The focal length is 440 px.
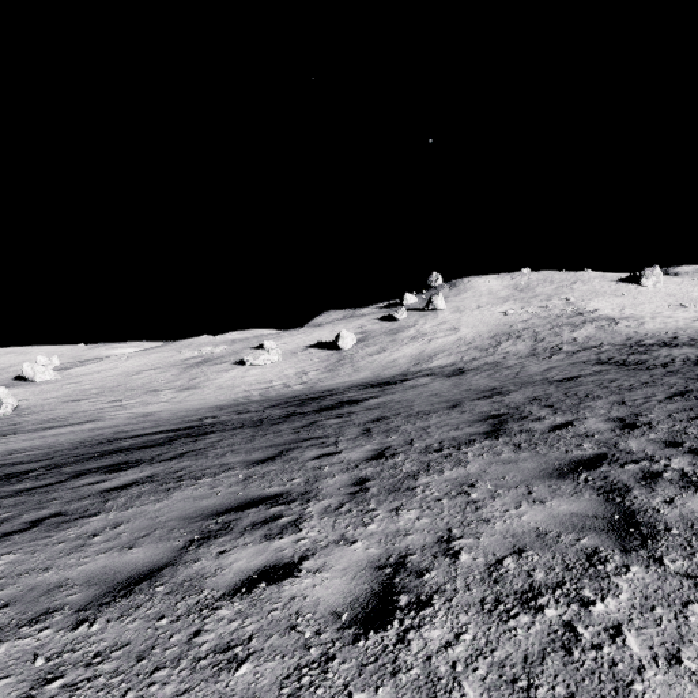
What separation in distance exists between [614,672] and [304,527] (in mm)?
2922

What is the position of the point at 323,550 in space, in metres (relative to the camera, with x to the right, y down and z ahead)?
(-0.22, 1.79, 3.74)

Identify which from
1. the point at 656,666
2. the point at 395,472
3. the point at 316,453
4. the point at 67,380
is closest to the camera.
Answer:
the point at 656,666

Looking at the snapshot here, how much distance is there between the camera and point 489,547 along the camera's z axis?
3389mm

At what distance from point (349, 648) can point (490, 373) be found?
2089cm

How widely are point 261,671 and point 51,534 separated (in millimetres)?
4062

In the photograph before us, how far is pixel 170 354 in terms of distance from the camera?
55.8 meters

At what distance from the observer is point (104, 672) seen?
8.36 ft

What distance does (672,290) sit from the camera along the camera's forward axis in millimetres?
61250

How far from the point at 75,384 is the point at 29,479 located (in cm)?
4019

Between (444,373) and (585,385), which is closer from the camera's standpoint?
(585,385)

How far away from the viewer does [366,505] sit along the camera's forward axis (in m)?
4.67

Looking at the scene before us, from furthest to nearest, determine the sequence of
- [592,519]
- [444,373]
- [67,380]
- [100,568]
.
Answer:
[67,380], [444,373], [100,568], [592,519]

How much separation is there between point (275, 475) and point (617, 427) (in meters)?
5.44

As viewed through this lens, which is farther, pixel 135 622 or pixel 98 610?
pixel 98 610

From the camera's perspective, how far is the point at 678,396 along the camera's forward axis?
853 cm

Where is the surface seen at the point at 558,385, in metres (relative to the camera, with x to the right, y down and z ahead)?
(6.57, 1.19, 13.08)

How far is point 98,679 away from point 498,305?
6140 centimetres

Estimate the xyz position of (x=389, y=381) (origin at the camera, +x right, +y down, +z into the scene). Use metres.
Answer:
(2.66, 2.18, 27.21)

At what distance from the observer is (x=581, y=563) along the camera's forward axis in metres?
2.95

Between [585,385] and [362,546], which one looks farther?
[585,385]

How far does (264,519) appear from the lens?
4.68 m

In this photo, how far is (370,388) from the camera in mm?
23870
